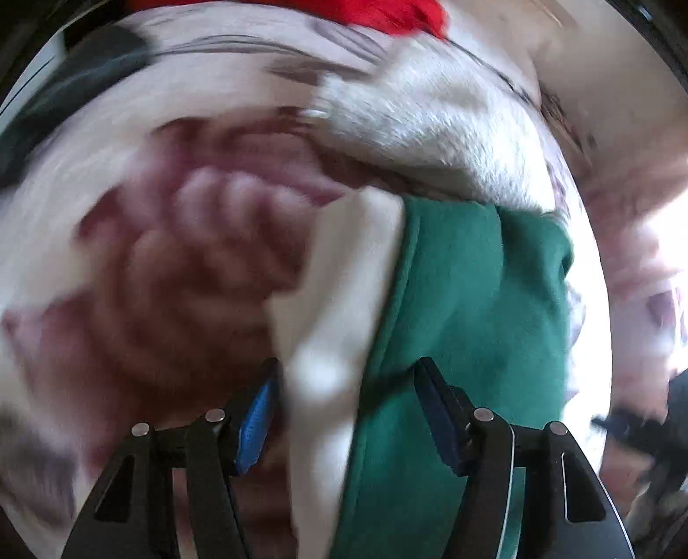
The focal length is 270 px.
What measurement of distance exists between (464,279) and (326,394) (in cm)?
8.7

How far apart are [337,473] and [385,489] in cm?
2.4

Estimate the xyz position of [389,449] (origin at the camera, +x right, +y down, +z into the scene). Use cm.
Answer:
(2.0, 7.5, 9.9)

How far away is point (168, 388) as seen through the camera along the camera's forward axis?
11.8 centimetres

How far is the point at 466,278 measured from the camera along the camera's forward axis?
127 mm

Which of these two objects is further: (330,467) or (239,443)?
(330,467)

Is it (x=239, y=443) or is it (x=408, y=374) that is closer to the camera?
(x=239, y=443)

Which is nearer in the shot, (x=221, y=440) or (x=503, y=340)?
(x=221, y=440)

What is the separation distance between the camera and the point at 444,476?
0.305 ft

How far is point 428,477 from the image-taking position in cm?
9.3

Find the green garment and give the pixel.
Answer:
[469, 325]

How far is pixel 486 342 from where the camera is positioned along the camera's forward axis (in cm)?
12.3

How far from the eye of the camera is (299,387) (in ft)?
0.34

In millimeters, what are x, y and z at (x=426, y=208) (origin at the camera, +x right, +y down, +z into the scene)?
(43, -37, 131)

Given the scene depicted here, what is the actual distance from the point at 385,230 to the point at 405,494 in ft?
0.41

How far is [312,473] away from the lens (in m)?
0.09

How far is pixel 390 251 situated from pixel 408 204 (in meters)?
0.03

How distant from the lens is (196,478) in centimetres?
4.1
